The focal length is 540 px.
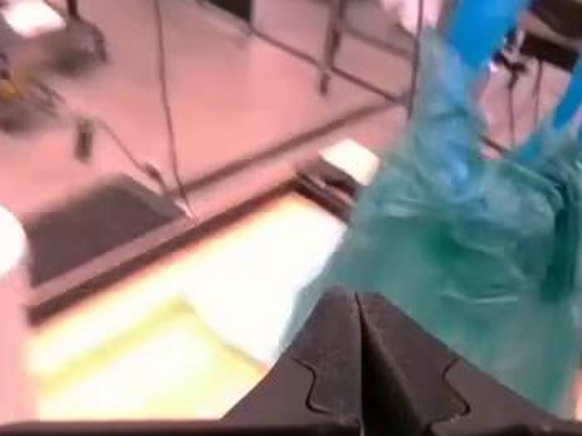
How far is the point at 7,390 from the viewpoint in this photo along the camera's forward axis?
0.264 meters

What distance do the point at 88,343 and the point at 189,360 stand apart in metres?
0.102

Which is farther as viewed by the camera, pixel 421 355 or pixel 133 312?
pixel 133 312

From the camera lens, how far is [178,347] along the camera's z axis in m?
0.550

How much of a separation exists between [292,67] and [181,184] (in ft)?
4.672

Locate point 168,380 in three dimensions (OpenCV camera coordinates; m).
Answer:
(-0.118, 0.156, 0.518)

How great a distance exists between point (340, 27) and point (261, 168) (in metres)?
1.072

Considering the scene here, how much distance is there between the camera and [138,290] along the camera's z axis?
60.2 cm

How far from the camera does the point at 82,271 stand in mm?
598

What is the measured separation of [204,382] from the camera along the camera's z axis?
52.1 centimetres

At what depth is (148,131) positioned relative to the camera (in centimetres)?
249.9

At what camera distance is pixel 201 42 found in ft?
11.238

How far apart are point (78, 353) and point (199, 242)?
7.95 inches

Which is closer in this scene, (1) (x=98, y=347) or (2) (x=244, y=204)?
(1) (x=98, y=347)

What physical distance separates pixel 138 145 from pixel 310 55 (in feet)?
4.784

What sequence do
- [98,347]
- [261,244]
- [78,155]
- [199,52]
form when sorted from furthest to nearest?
[199,52] > [78,155] > [261,244] > [98,347]

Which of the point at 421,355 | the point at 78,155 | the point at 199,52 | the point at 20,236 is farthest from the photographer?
the point at 199,52

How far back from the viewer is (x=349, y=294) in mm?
103

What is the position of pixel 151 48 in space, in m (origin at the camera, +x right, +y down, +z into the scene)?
(-0.842, -1.026, 3.290)

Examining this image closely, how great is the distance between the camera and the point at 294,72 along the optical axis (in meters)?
3.206

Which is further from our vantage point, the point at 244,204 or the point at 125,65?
the point at 125,65

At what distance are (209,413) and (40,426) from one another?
49.3 cm

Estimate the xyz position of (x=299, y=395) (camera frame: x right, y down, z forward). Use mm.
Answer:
(1, 21, 64)
